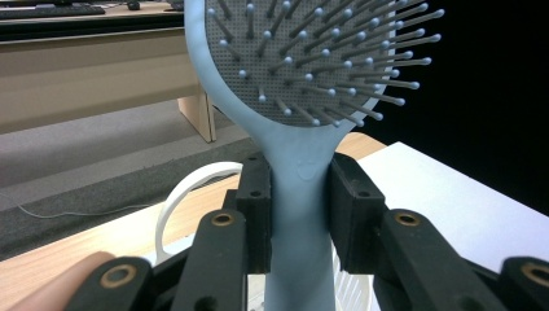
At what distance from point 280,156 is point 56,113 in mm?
1650

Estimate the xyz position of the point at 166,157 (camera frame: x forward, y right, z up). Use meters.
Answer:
(1.715, -0.654, -0.015)

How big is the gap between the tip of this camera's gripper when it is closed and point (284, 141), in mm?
30

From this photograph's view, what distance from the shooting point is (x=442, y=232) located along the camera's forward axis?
343mm

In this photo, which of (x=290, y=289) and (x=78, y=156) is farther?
(x=78, y=156)

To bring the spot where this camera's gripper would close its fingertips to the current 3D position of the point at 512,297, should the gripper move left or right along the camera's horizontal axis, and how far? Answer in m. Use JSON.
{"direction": "right", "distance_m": 0.035}

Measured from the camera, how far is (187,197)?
0.443 m

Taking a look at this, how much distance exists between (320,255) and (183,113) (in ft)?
7.250

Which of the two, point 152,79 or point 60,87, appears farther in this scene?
point 152,79

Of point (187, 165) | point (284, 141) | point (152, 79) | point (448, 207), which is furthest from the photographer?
point (187, 165)

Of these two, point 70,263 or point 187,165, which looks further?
point 187,165

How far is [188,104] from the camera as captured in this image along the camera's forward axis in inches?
77.71

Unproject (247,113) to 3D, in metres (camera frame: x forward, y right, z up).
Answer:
(0.082, -0.007, 0.012)

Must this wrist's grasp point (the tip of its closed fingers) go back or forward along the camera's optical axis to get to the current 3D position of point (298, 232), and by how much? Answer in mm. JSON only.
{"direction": "back", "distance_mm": 23}

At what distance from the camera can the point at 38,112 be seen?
4.279ft

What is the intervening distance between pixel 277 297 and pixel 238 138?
188.7cm

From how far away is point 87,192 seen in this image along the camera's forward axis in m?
1.423

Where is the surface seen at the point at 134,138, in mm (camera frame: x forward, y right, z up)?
(1890, -942, 115)

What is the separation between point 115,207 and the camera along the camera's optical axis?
1348mm

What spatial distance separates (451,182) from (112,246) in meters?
0.481

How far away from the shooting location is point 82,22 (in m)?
0.982

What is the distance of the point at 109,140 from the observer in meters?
1.844

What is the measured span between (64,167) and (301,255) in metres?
1.923

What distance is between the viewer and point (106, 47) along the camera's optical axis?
51.16 inches

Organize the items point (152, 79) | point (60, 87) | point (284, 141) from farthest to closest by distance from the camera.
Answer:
point (152, 79) → point (60, 87) → point (284, 141)

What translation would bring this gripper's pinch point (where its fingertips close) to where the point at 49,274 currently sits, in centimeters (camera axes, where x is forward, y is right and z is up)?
(19.7, -26.0, -12.6)

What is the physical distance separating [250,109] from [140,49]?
5.056ft
